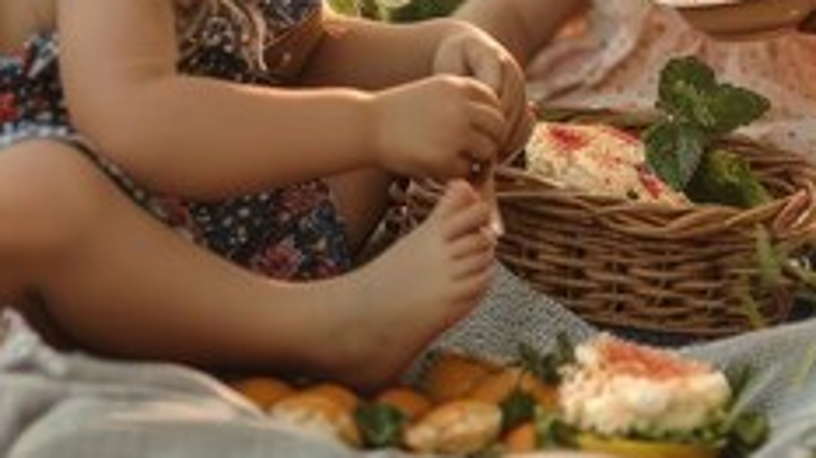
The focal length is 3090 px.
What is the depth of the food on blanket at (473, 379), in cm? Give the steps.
Opposite edges: (418, 381), (518, 376)
Physical size ≈ 10.5 cm
Apparent size = √((518 − 418)² + (381 − 376)²) = 100 px
Distance = focal length × physical size ÷ apparent size = 3090 × 10.5 ÷ 100 = 324.4 cm
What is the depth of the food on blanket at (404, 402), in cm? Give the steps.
Opposite edges: (367, 405), (433, 404)
Physical size ≈ 6.7 cm
Apparent size = √((433 − 367)² + (405 − 404)²) = 66 px
Distance = focal length × physical size ÷ apparent size = 3090 × 6.7 ÷ 66 = 313.7 cm
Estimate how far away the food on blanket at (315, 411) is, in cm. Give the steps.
Opposite edges: (272, 406), (360, 439)
Physical size ≈ 9.1 cm
Apparent size = √((360 − 272)² + (439 − 406)²) = 94 px
Distance = focal length × physical size ÷ apparent size = 3090 × 9.1 ÷ 94 = 299.1 cm
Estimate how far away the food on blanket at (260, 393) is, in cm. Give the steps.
Opposite edges: (233, 382), (292, 396)
Physical size ≈ 6.0 cm
Apparent size = √((292 − 233)² + (396 − 382)²) = 61 px
Distance = focal length × physical size ÷ apparent size = 3090 × 6.0 ÷ 61 = 303.9 cm
